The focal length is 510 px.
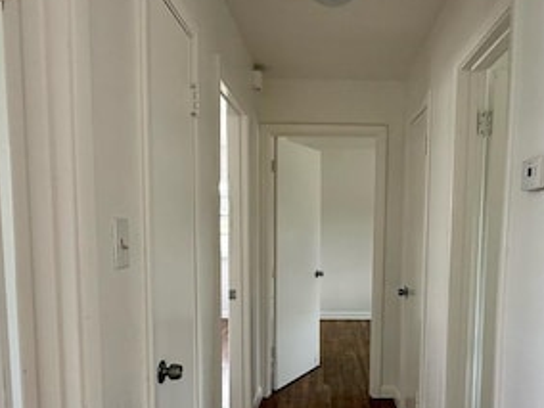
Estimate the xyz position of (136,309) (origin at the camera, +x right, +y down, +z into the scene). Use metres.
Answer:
(-0.35, 0.30, 1.40)

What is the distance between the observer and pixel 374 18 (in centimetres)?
270

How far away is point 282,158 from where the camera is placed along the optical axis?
154 inches

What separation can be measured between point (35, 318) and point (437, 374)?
1.92m

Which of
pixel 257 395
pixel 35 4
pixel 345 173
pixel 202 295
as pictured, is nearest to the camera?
pixel 35 4

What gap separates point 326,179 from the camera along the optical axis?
6.99 m

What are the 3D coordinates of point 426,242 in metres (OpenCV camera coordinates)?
(0.87, 0.22, 2.72)

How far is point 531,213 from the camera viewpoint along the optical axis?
1.33 m

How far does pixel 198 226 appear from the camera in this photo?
2.06 meters

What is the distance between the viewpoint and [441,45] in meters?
2.55

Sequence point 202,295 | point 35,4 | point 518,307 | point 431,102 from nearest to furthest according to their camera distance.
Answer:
point 35,4
point 518,307
point 202,295
point 431,102

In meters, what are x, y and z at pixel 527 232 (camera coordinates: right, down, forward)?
(0.72, 0.08, 1.34)

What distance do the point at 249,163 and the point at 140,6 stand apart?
1.85 metres

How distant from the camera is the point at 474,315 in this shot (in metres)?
2.16

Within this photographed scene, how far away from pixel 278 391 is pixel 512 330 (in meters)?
2.76

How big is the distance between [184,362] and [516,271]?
1187 mm

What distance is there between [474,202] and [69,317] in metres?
1.75

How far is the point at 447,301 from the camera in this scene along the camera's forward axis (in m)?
2.21

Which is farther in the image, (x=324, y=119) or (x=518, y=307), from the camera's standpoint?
(x=324, y=119)

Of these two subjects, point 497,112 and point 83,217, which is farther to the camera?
point 497,112

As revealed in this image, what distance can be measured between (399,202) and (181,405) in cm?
235

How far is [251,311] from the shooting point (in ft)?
10.7

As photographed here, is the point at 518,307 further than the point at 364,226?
No
